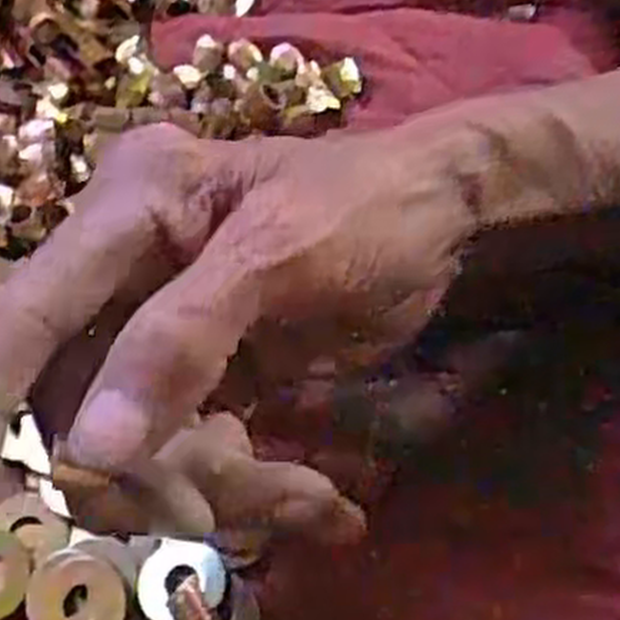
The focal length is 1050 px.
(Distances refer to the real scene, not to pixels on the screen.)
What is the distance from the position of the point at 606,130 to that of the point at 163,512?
167 millimetres

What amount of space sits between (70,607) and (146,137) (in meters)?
0.13

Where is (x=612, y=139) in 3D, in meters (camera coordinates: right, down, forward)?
(0.086, -0.050, 0.308)

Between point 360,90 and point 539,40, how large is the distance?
0.08 meters

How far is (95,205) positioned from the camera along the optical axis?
24.3 cm

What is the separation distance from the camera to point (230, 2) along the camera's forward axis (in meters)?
0.43

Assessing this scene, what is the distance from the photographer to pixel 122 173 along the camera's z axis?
246 mm

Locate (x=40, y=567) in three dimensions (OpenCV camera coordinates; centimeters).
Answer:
(-7.6, 7.3, 29.8)

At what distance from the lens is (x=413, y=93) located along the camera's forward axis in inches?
15.43

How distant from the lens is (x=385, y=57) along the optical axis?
40.0 cm

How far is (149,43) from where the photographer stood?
40.8 centimetres

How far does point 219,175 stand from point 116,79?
161 mm

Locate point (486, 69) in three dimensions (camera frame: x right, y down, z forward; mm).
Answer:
(67, -93, 404)

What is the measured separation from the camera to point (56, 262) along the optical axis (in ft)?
0.79

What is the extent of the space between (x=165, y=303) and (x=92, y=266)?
0.02 meters

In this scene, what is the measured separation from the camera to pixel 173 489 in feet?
0.78

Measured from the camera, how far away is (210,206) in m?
0.25

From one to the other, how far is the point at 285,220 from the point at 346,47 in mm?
187
